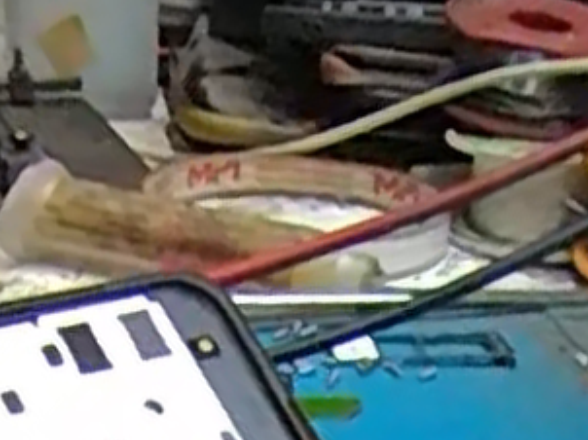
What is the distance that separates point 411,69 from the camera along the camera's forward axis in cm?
41.4

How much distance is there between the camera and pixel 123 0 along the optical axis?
0.518 metres

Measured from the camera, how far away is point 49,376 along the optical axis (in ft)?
0.598

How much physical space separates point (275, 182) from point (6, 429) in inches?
9.70

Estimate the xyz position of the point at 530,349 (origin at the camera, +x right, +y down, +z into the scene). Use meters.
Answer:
(0.051, 0.028, 0.299)

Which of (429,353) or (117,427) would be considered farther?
(429,353)

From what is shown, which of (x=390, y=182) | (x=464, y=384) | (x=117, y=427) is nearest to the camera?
(x=117, y=427)

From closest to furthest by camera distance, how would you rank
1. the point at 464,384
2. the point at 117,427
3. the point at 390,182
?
the point at 117,427, the point at 464,384, the point at 390,182

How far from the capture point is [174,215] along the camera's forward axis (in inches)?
13.00

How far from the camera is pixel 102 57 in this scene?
51.7 centimetres

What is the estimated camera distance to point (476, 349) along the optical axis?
0.973 feet

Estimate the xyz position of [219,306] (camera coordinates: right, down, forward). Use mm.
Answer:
(-11, 12, 199)

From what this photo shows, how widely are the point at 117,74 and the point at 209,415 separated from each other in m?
0.350

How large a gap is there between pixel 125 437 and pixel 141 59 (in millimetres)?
359

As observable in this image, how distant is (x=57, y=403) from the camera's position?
17.9cm

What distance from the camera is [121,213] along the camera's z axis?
333 millimetres

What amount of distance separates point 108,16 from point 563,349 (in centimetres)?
26.7

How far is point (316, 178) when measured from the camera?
415 mm

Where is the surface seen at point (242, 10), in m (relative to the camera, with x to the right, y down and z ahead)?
(-0.019, -0.077, 0.513)

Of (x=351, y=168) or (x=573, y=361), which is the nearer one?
(x=573, y=361)

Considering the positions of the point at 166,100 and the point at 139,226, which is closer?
the point at 139,226
